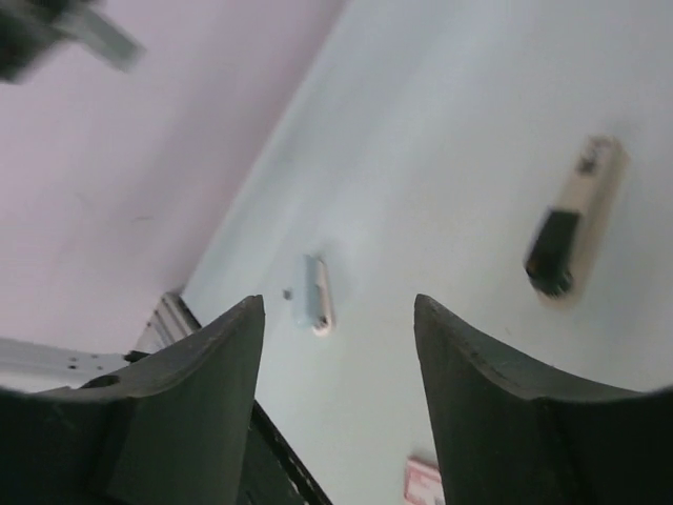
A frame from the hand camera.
In this picture, how far from the camera is the point at [238, 69]? Answer in cm. Use a full sentence.
Along the camera's viewing axis, the point at [238, 69] is 74 centimetres out.
In this picture, how far from the camera is the point at [349, 471]? Answer in cm. Use a full sentence.
Along the camera's viewing axis, the point at [349, 471] is 43 centimetres out.
In this picture, how far from the camera is the point at [198, 213]? Answer in cm. Use a full sentence.
Along the camera's viewing axis, the point at [198, 213] is 80 centimetres out.
In this picture, how far from the camera is the point at [65, 117]? Answer in cm. Use a full sentence.
Along the camera's viewing axis, the point at [65, 117] is 62 centimetres out.
In this picture, how far from the camera is the point at [282, 110]? Answer in cm. Use a full sentence.
Along the camera's viewing axis, the point at [282, 110] is 82 centimetres out.
In this picture, how far from the camera is the point at [122, 374]? Answer in cm. Use a full sentence.
Along the camera's viewing axis, the point at [122, 374] is 8 centimetres out.
